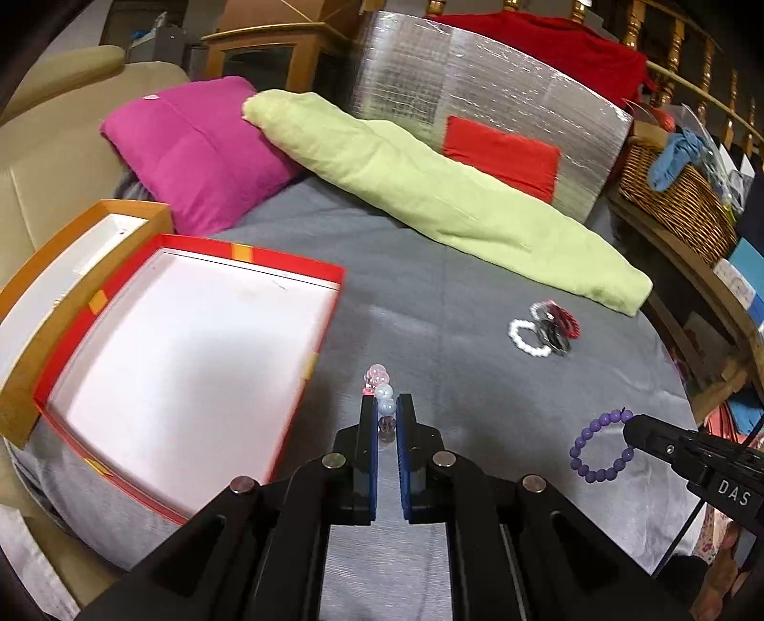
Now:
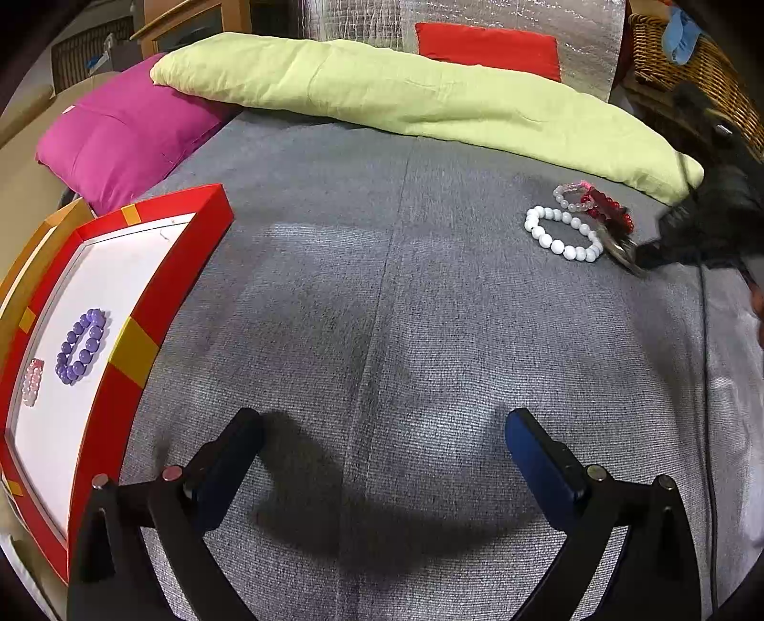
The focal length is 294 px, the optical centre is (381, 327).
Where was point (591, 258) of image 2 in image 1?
[545, 355]
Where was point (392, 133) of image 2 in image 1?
[429, 238]
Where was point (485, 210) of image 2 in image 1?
[488, 319]
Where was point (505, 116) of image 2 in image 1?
[508, 241]
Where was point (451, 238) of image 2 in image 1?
[470, 335]
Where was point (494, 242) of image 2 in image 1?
[492, 341]
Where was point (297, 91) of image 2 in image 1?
[371, 185]
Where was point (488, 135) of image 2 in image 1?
[493, 253]
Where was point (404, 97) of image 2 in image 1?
[445, 215]
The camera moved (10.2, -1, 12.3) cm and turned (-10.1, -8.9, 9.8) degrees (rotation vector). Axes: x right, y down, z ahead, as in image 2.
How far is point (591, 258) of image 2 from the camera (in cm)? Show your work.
Same point in image 1: (545, 355)
Lens distortion: too large to triangulate
Depth by eye ≈ 16.5 cm
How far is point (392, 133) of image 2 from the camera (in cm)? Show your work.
Same point in image 1: (429, 238)
Lens distortion: too large to triangulate
Depth by eye ≈ 30.7 cm
